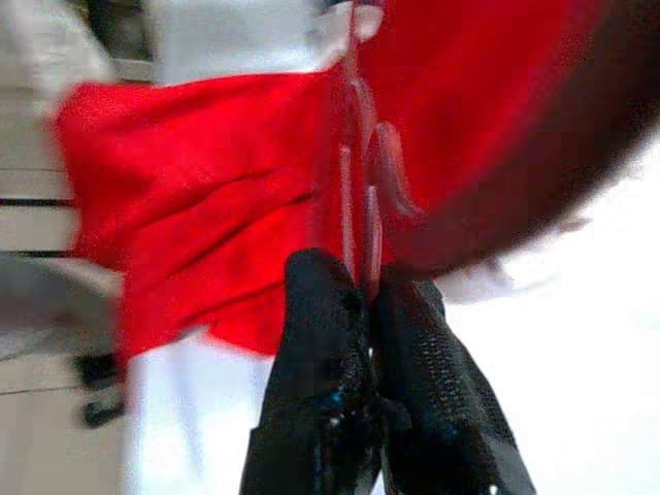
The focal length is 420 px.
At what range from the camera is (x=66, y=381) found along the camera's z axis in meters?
0.823

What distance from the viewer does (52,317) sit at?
0.490 meters

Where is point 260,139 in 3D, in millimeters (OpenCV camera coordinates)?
(-46, -70, 284)

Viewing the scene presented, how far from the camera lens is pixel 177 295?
0.826 feet

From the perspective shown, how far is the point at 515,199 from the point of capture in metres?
0.065

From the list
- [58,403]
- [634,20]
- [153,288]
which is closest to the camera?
[634,20]

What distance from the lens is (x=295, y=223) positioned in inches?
10.69

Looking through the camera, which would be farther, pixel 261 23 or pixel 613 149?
pixel 261 23

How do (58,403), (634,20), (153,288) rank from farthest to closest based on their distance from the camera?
(58,403), (153,288), (634,20)

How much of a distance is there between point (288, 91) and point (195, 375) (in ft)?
0.629

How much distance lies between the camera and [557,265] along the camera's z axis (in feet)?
0.878

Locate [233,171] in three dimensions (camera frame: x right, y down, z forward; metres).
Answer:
(-0.061, -0.046, 0.270)

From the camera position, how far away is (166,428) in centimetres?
21.6

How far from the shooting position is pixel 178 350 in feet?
0.779

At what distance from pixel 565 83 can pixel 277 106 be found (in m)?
0.245

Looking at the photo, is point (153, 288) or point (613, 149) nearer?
point (613, 149)

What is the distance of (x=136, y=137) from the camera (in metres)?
0.270

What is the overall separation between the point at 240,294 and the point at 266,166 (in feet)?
0.282

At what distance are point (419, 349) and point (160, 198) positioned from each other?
23.6cm

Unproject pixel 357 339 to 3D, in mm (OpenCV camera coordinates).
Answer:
(5, 15, 65)

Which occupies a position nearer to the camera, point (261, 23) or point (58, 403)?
point (261, 23)

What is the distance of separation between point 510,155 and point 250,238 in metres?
0.216

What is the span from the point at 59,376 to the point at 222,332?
775 mm
